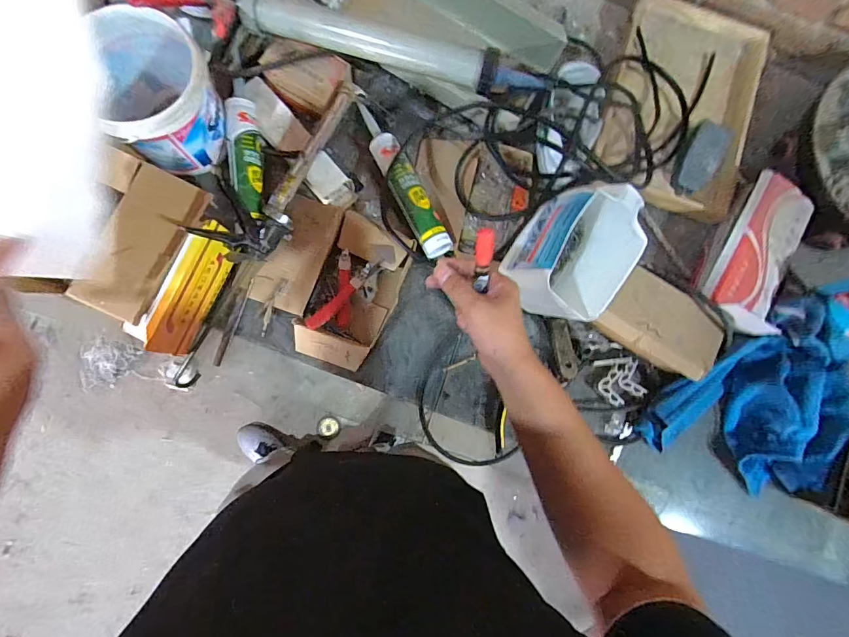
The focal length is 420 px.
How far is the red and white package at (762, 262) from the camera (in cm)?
68.0
